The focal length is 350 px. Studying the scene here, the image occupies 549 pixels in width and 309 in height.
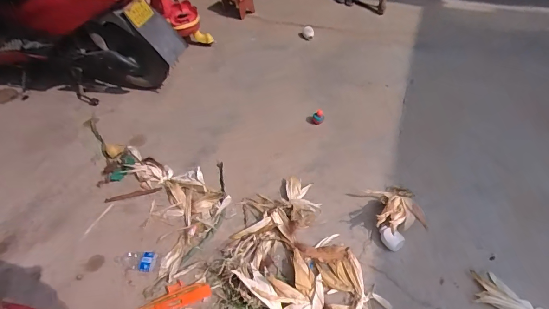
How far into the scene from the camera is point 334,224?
155.9 cm

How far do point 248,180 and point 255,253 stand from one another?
431 mm

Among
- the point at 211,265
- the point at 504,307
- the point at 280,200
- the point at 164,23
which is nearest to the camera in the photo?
the point at 504,307

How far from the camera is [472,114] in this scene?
1583 millimetres

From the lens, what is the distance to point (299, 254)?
4.674ft

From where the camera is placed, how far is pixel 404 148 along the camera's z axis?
1712 millimetres

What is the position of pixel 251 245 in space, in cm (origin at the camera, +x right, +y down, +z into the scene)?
(-9.4, 39.4, 148.7)

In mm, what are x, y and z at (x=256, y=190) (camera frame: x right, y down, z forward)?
(-85, 182, 1724)

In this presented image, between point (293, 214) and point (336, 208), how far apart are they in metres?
0.206

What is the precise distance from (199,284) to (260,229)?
332mm

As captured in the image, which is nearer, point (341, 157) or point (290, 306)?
point (290, 306)

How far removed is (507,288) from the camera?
1243 mm

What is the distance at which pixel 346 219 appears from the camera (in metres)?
1.571

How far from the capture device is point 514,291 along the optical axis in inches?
49.15

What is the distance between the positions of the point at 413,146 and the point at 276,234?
2.691 feet

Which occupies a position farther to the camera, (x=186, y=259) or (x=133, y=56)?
(x=133, y=56)

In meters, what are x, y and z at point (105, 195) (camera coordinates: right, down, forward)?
(-0.868, 0.221, 1.898)

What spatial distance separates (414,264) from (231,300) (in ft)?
2.507

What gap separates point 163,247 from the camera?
1596 mm

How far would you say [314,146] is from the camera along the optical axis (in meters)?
1.932

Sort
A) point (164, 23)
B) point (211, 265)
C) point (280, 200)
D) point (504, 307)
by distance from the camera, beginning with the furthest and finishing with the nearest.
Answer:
point (164, 23), point (280, 200), point (211, 265), point (504, 307)

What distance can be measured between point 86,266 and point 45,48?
1497 millimetres

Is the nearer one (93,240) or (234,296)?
(234,296)
